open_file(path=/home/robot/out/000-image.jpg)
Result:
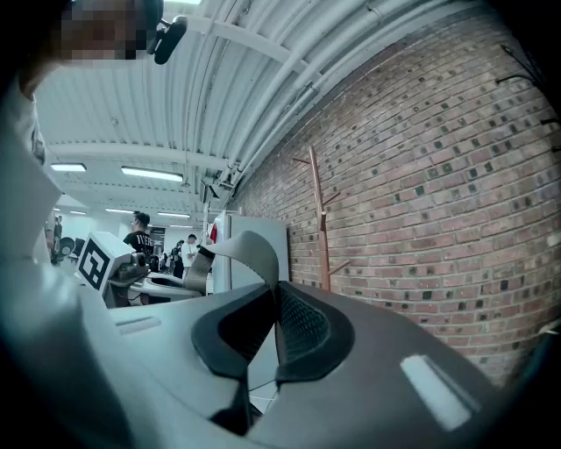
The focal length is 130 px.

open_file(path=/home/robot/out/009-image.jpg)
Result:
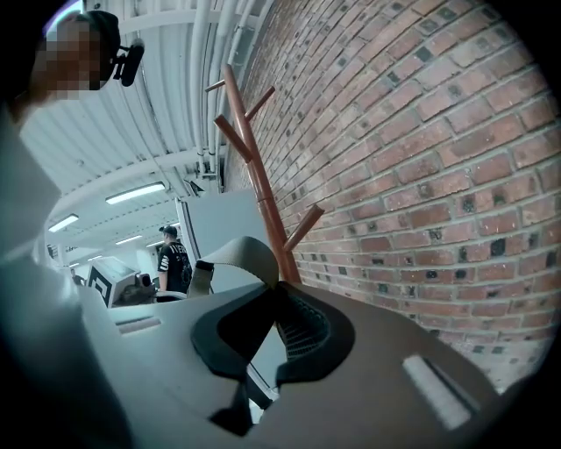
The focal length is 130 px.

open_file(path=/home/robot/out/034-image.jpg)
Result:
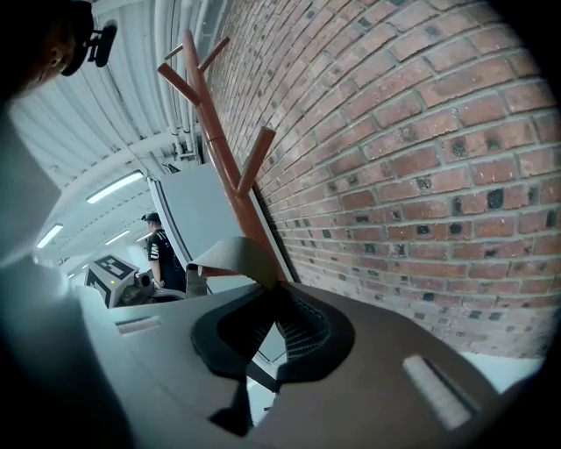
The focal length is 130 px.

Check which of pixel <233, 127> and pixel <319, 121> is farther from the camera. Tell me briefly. Farther: pixel <233, 127>
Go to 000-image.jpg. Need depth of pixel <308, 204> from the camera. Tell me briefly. Its depth is about 103.1 cm.
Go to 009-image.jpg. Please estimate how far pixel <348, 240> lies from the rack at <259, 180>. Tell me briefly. I'd say 42.2 cm.
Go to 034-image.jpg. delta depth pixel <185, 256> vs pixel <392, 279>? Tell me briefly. Roughly 23.5 cm.
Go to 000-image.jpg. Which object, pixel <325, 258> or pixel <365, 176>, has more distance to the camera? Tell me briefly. I'd go with pixel <365, 176>.
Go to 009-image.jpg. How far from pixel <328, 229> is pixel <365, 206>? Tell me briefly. My estimate is 20.6 cm.
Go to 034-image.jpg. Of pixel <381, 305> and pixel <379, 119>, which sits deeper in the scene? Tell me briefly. Pixel <381, 305>.
